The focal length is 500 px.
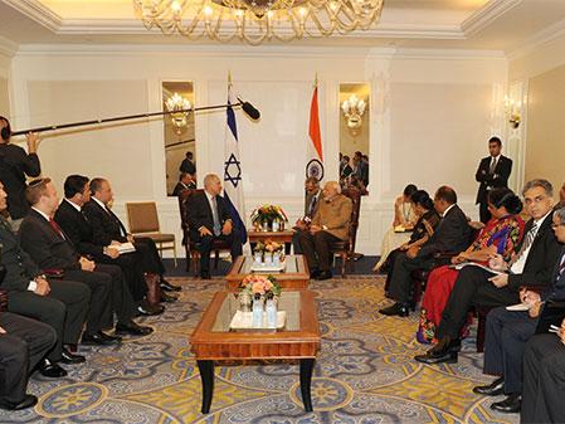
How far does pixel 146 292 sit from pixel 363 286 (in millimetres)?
2628

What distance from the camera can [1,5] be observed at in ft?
19.1

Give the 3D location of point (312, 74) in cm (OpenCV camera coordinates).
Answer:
(49, -221, 810)

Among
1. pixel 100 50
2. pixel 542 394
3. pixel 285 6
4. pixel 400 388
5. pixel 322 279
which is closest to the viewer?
pixel 542 394

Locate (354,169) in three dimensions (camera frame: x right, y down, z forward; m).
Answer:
(1.20, -0.71, 8.36)

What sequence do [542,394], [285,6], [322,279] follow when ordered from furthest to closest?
1. [322,279]
2. [285,6]
3. [542,394]

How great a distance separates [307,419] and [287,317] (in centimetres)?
70

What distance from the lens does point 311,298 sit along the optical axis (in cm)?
399

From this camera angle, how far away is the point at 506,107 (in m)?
8.20

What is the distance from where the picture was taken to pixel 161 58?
8.03 m

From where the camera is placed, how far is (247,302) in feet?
11.7

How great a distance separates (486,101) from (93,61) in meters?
6.41

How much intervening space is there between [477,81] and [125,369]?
23.2 ft

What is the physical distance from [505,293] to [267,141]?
5.16m

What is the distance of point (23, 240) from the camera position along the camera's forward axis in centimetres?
433

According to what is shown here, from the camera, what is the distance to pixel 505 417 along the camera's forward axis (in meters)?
3.08

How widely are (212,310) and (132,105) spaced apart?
17.7 feet

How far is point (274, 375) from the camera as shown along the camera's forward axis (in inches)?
147

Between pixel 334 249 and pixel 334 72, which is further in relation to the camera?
pixel 334 72

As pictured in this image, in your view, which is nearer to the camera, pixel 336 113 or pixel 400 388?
pixel 400 388

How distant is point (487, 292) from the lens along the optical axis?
12.7ft

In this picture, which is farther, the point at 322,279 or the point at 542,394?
the point at 322,279

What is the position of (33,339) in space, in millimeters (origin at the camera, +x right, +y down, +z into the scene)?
(-1633, 834, 3369)
